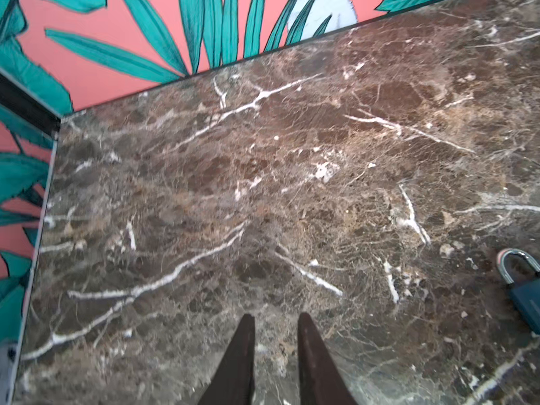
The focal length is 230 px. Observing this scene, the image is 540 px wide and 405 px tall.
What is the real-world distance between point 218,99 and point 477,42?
425mm

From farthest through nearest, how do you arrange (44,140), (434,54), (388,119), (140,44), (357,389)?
(44,140)
(140,44)
(434,54)
(388,119)
(357,389)

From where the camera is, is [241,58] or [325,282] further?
[241,58]

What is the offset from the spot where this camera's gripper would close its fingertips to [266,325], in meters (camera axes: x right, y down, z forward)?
(-0.005, 0.074, 0.151)

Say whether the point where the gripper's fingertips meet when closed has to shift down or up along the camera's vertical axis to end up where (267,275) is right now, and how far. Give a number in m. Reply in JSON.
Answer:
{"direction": "down", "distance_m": 0.031}

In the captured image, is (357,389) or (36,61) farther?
(36,61)

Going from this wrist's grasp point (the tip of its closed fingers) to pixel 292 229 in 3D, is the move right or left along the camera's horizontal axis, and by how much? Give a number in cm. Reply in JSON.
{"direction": "right", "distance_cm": 2.7}

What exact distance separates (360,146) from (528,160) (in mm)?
197

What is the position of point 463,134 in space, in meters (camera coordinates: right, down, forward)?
(0.258, -0.084, 0.295)

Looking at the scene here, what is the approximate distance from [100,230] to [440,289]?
419mm

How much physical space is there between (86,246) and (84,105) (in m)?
0.288

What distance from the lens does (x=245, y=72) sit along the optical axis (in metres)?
0.391

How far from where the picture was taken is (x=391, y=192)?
0.919 ft

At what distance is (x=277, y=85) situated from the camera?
0.371 meters

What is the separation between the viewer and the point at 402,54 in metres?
0.359

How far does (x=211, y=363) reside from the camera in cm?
24.1

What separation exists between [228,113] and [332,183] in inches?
7.71

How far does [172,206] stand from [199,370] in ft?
0.605

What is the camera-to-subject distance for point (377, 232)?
265mm

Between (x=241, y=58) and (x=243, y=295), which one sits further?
(x=241, y=58)

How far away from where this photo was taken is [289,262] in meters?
0.266

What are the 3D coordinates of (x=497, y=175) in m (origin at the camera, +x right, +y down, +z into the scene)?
(0.277, -0.031, 0.270)

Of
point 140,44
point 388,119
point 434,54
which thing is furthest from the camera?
point 140,44

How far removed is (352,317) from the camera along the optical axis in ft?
0.781

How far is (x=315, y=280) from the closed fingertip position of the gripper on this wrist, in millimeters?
171

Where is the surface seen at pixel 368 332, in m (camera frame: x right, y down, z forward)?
(0.099, 0.122, 0.231)

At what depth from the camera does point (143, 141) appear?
14.37 inches
